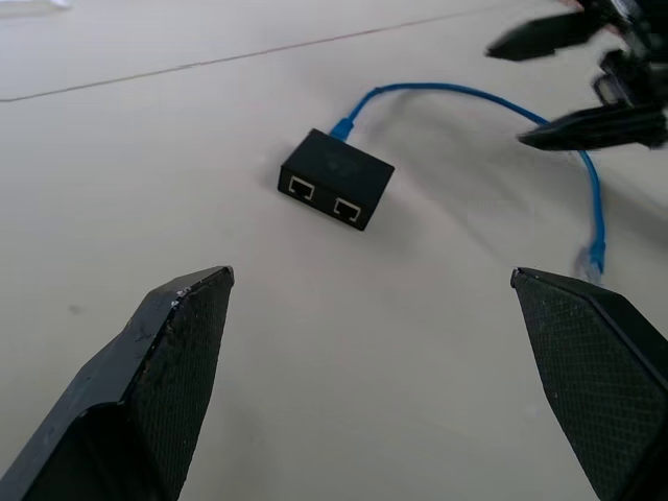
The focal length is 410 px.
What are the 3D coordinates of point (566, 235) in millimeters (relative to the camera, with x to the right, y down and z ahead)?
(148, -10, 261)

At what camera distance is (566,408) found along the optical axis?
0.256 feet

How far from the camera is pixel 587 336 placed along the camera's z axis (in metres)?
0.072

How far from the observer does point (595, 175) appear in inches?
12.20

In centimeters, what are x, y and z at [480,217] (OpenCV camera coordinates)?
(8.9, -2.1, 25.1)

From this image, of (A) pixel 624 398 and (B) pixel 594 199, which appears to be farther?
(B) pixel 594 199

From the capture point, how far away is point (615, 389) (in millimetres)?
65

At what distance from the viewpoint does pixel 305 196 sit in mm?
219

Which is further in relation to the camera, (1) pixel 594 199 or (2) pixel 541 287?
(1) pixel 594 199

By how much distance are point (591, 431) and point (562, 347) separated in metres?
0.016

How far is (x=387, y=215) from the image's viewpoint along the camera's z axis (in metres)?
0.231

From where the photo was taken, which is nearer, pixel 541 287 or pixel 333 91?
pixel 541 287

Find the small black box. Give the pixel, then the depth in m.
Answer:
(335, 179), 0.217 m

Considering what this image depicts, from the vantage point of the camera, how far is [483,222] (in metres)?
0.249

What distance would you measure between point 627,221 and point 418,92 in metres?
0.178

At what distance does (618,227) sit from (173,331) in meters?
0.310

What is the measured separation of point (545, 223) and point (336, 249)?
0.481 ft

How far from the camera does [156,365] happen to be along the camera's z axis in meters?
0.062
